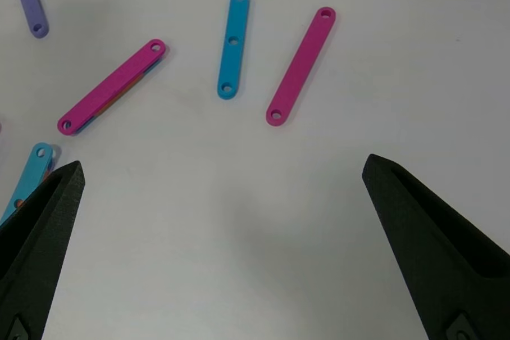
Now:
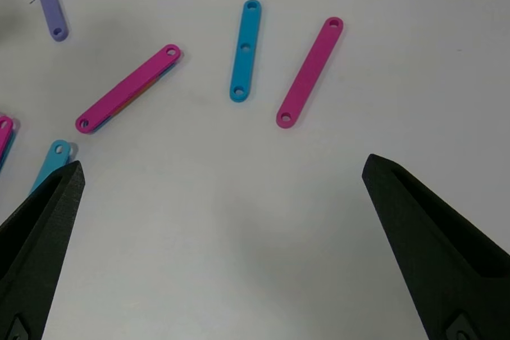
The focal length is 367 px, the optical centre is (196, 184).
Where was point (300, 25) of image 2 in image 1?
[290, 15]
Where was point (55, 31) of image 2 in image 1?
[35, 27]
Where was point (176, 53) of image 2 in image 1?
[161, 48]
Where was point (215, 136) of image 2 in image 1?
[203, 135]
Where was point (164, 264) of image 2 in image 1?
[152, 271]
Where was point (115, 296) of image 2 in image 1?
[102, 305]
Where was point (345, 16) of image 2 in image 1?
[337, 5]
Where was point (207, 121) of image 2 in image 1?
[194, 119]
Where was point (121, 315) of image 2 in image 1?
[108, 325]
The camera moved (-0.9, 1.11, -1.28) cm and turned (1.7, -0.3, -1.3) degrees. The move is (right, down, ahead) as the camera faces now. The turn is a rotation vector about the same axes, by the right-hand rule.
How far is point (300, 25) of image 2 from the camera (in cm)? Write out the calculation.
Same point in image 1: (290, 15)
Lens distortion: small
With the camera's turn undone = (290, 15) rotated by (-1.7, 0.3, 1.3) degrees = (294, 30)
Parallax in x = 294 - 300 = -6 px, too small to triangulate
Depth by eye ~ 36.6 cm
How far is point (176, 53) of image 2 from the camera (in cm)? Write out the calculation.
Same point in image 1: (161, 48)
Lens distortion: small
With the camera's turn undone = (161, 48) rotated by (-1.7, 0.3, 1.3) degrees = (166, 60)
Parallax in x = 166 - 176 = -10 px
Pixels from centre = 166 - 196 = -30 px
Depth = (focal length * move right - pixels from centre * move ahead) / parallax = (367 * (-0.9) - (-30) * (-1.28)) / (-10) = (-330.3 - 38.4) / (-10) = -368.7 / (-10) = 36.9 cm
